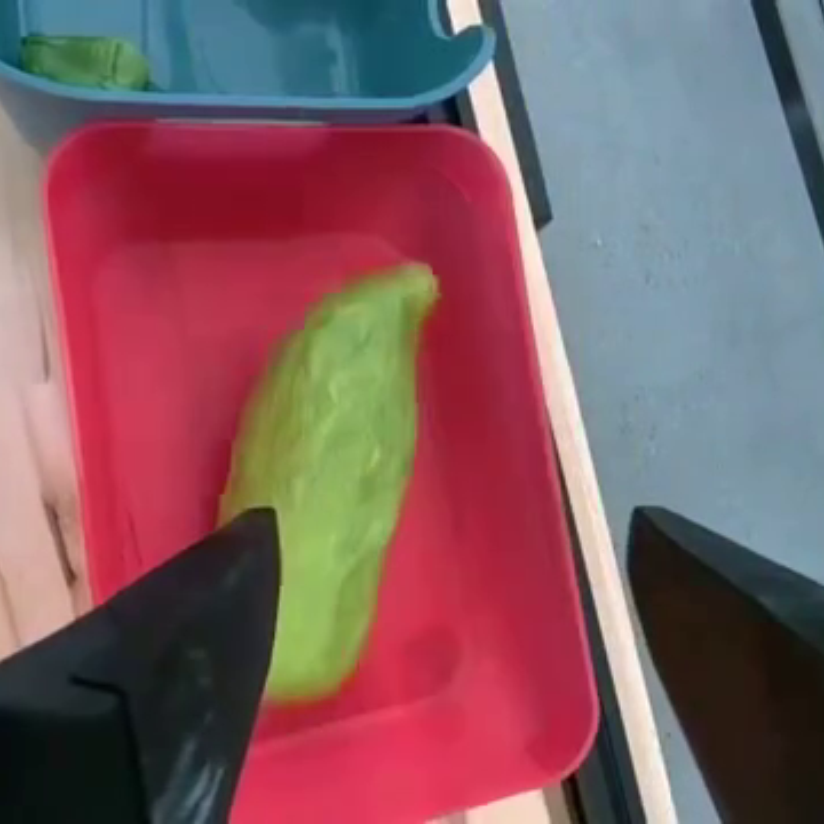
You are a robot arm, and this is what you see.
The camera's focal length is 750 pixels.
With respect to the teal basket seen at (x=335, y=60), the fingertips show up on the right side of the frame.
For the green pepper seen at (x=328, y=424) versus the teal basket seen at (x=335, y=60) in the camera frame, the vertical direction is down.
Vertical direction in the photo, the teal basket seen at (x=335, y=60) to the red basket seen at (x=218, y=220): down.
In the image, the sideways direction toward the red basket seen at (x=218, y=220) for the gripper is left.
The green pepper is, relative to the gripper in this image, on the left.
